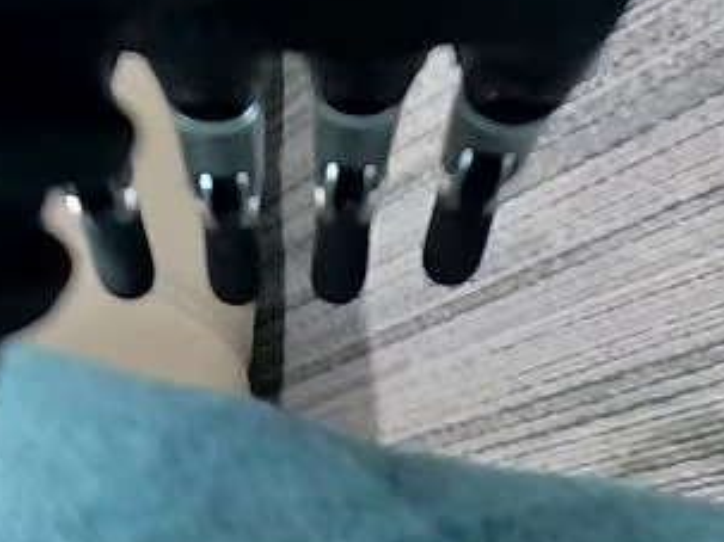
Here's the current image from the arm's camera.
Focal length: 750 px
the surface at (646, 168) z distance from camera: 60.3 cm
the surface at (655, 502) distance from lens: 12.8 cm
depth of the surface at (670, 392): 53.8 cm
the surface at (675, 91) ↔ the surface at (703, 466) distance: 27.4 cm
